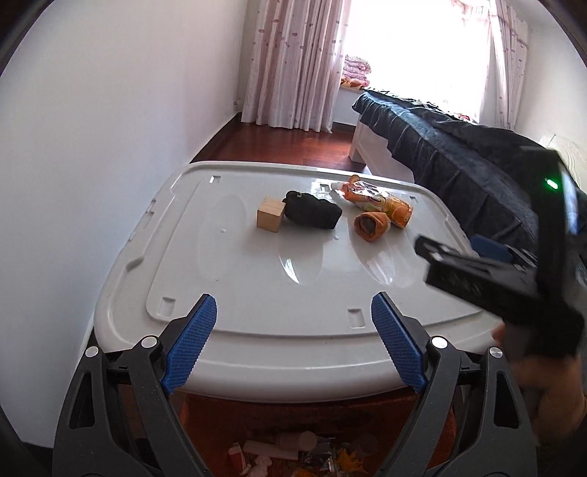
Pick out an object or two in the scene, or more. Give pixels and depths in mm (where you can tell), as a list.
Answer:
- dark blue cover [459, 161]: 449 mm
- orange snack bag [382, 202]: 384 mm
- white bin lid [257, 286]: 268 mm
- orange-lined trash bin [294, 448]
- wooden block [270, 219]: 332 mm
- white wall [92, 147]

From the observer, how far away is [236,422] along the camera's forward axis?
222 mm

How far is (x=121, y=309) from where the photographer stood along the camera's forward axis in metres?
0.204

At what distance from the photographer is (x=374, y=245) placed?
35.2 cm

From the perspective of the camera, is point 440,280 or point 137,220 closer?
point 440,280

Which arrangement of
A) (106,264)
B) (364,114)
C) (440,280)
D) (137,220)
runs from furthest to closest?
(364,114) > (137,220) > (106,264) > (440,280)

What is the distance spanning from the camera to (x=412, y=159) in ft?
2.226

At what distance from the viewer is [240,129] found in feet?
5.670

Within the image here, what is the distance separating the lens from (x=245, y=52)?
1.361 metres

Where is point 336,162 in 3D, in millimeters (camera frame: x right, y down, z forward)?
(269, -504, 1418)

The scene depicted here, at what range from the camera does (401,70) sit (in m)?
1.647

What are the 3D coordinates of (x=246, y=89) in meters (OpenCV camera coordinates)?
(-0.415, -1.271, 1.586)

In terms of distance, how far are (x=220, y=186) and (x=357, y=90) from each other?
6.297ft

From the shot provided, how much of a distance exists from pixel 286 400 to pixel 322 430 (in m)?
0.188

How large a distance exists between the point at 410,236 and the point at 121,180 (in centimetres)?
75.6

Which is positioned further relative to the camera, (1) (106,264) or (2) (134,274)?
(1) (106,264)

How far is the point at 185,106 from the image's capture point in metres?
0.816

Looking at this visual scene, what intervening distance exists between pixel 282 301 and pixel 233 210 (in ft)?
0.602
